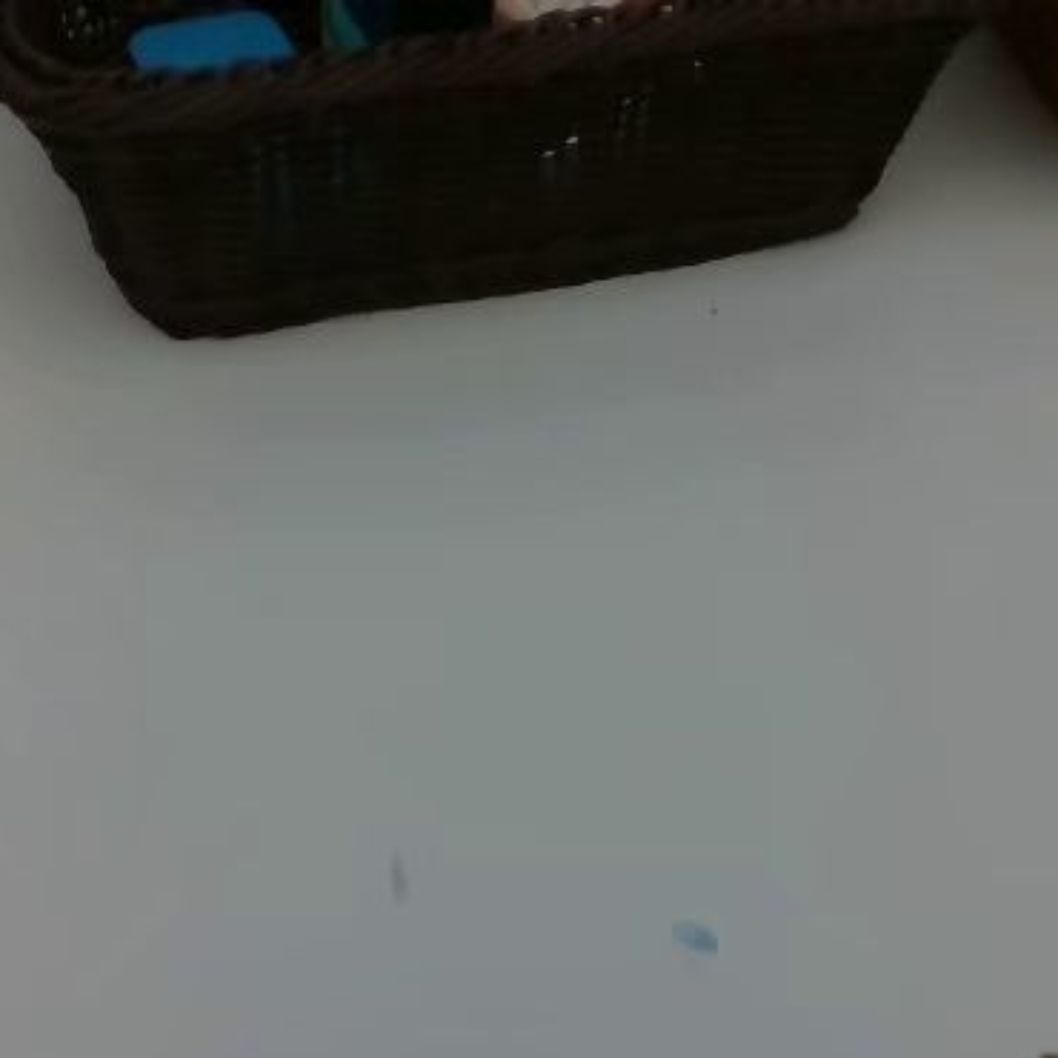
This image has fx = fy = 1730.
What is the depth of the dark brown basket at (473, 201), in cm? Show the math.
Real size ≈ 25.3 cm
Edge pixels: (55, 170), (882, 170)
Size in pixels = 882 − 55 = 827 px
Distance from the camera = focal length × real size ÷ size in pixels = 1730 × 25.3 ÷ 827 = 52.9 cm
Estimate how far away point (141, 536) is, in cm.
48.8
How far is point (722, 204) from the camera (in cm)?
54.1
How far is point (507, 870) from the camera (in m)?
0.417
